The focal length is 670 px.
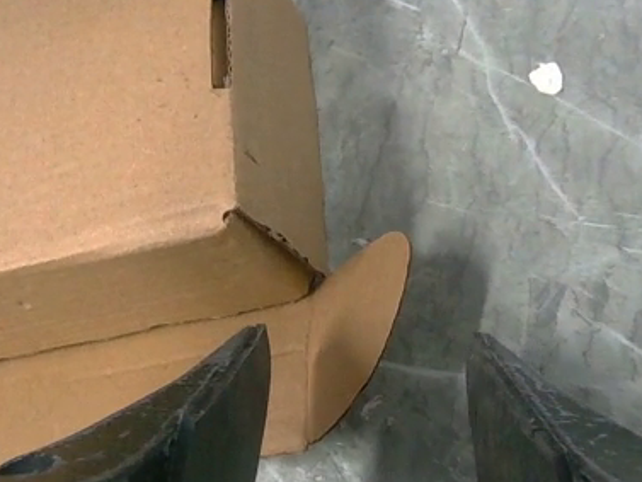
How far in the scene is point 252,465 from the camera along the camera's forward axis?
0.428ft

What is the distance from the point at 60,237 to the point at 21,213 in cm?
1.5

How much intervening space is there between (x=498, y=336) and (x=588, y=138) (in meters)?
0.058

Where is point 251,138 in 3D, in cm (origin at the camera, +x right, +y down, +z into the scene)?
(-1.6, -2.3, 15.6)

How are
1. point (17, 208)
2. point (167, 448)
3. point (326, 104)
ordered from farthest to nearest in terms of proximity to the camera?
1. point (326, 104)
2. point (17, 208)
3. point (167, 448)

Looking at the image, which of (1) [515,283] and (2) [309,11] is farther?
(2) [309,11]

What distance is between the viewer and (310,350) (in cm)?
16.8

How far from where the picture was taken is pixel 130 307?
0.584ft

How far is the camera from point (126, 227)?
0.487ft

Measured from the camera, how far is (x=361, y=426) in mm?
168

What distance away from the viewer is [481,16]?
0.656ft

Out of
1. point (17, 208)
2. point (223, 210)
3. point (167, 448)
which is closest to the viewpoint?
point (167, 448)

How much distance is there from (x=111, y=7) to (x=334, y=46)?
70 millimetres

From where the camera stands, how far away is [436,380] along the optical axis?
0.165 meters

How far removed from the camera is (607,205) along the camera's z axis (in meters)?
0.165

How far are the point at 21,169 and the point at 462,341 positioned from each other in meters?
0.116

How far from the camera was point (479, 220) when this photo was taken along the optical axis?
176mm

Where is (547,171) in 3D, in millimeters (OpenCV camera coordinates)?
(60, -19, 174)

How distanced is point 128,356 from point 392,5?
134 mm

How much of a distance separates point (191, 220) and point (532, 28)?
116 millimetres

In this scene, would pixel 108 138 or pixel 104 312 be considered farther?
pixel 104 312

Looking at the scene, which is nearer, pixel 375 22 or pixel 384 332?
pixel 384 332

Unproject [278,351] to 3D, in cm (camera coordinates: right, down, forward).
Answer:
(-1.1, 2.9, 17.4)
